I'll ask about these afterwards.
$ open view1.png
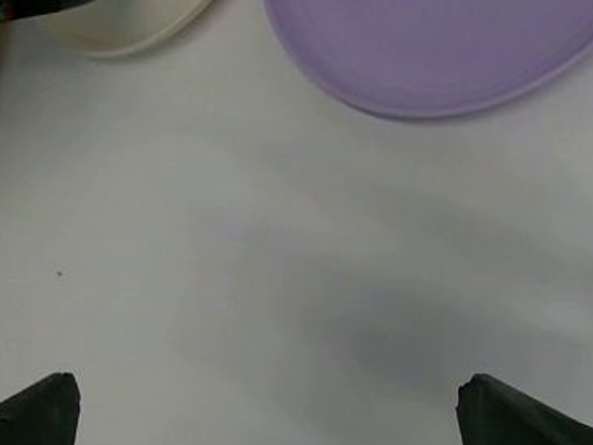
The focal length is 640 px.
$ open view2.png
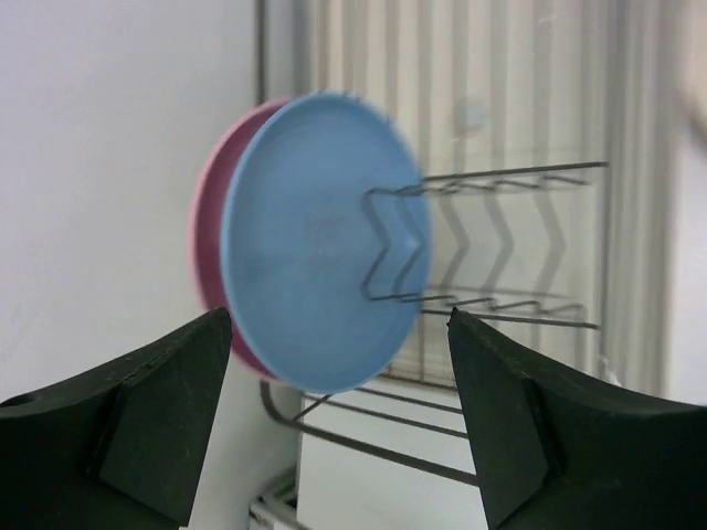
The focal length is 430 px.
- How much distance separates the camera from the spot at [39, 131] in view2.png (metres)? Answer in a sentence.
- The distance from the camera to the spot at [39, 131] in view2.png is 0.317 m.
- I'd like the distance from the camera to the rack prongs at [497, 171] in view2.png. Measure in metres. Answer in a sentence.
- The rack prongs at [497, 171] in view2.png appears at a camera distance of 0.358 m.
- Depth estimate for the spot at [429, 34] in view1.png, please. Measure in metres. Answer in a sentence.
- The distance between the lens and the spot at [429, 34] in view1.png is 0.329 m.
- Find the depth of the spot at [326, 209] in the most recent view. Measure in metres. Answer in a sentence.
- The spot at [326, 209] in the most recent view lies at roughly 0.302 m from the camera.
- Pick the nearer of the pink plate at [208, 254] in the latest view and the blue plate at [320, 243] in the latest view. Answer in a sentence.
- In the comparison between the pink plate at [208, 254] in the latest view and the blue plate at [320, 243] in the latest view, the closer to the camera is the pink plate.
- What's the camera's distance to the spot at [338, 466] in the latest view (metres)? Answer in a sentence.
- The spot at [338, 466] in the latest view appears at a camera distance of 0.477 m.
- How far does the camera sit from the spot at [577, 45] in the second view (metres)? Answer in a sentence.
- Measured from the camera, the spot at [577, 45] in the second view is 0.327 m away.
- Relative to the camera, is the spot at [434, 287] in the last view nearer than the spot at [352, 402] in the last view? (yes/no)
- Yes.
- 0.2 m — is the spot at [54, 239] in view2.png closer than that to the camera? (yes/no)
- No.
